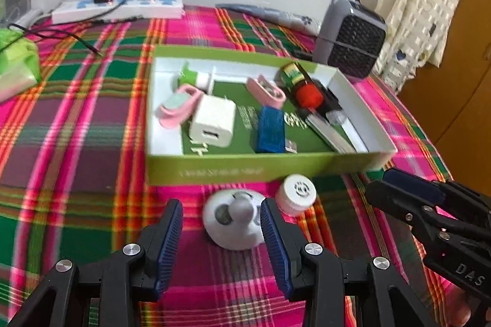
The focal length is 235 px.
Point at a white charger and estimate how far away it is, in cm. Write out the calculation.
Location: (212, 122)
Endpoints: (192, 118), (234, 124)
Span in pixels = √((234 − 192)² + (124 − 118)²) = 42 px
Actual span ≈ 3.3 cm
Depth = focal length × actual span ÷ span in pixels = 235 × 3.3 ÷ 42 = 18.5 cm
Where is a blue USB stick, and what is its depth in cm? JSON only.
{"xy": [271, 129], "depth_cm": 19.9}
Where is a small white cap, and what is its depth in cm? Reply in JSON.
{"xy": [296, 194], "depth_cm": 15.6}
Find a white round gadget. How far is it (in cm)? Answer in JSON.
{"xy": [233, 224], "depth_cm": 13.5}
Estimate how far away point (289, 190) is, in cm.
15.7
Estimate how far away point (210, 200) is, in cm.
14.6
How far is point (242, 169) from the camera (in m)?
0.16
